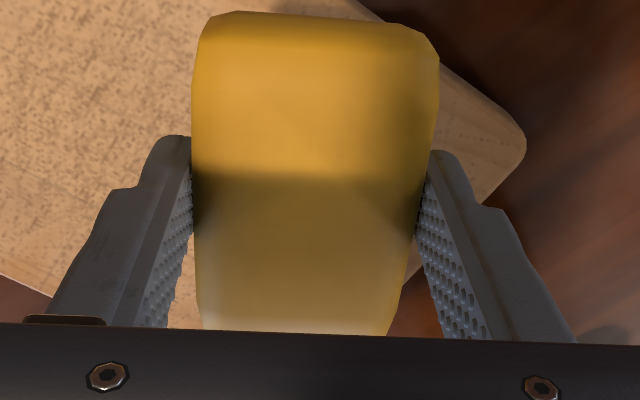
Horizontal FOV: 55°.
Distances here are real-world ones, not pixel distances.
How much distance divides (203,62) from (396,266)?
70 millimetres

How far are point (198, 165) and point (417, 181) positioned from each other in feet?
0.169

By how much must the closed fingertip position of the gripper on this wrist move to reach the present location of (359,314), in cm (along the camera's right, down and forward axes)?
(1.4, 3.7, -0.1)

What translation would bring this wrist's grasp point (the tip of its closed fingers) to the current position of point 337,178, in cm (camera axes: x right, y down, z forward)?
(0.8, 0.2, -2.3)

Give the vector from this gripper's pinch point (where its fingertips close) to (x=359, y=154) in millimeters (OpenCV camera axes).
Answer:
(13, -4, -26)

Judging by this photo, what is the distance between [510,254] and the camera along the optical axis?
0.393 feet

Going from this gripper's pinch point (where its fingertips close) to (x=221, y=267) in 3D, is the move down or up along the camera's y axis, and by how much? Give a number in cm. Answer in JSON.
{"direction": "down", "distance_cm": 2.4}

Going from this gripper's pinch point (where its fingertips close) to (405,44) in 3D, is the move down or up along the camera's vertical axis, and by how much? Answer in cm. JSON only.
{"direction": "up", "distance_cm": 2.7}

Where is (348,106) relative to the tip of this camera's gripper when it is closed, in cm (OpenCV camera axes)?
(1.0, -1.4, -3.2)

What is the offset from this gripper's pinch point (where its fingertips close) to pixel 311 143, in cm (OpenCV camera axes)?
(0.2, -0.6, -2.8)

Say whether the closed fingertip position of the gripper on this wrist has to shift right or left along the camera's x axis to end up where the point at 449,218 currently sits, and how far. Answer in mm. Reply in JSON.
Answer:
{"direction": "right", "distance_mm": 31}

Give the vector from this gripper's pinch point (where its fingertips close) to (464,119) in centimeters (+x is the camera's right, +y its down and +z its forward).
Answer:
(5.9, -2.4, 7.0)

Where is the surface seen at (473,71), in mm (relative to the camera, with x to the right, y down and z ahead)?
(62, -52, 247)

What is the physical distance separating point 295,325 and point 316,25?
79 mm

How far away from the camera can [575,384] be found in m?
0.074

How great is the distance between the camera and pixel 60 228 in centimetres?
25.3

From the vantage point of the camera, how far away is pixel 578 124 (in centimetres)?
26.0

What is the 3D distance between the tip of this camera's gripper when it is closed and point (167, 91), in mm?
87

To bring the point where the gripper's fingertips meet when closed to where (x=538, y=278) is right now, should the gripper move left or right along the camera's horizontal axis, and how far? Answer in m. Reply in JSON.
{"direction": "right", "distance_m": 0.044}

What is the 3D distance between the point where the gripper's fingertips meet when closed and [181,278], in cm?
12.6
